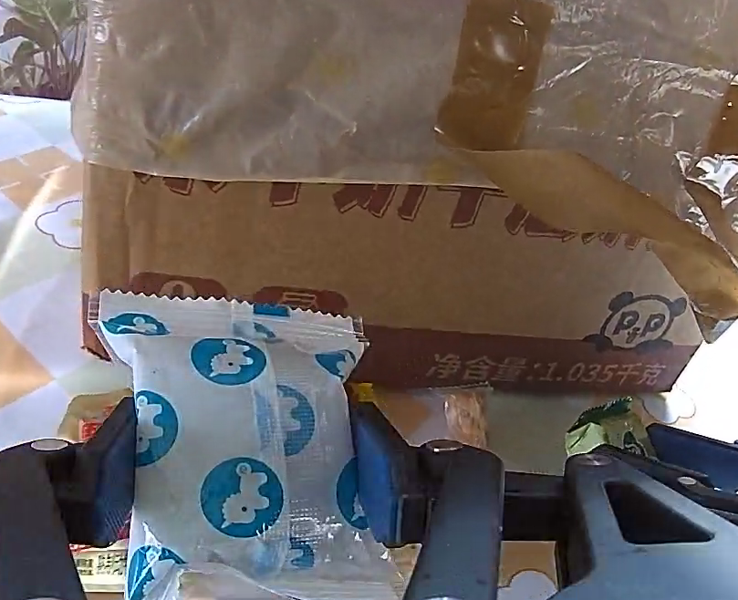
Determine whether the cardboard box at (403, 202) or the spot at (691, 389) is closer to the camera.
cardboard box at (403, 202)
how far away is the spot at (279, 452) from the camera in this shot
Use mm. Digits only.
128
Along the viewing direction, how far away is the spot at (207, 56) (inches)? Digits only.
7.1
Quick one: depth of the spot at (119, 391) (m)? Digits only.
0.247
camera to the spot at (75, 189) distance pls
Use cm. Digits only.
34.3
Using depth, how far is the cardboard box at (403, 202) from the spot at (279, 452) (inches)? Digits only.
4.7
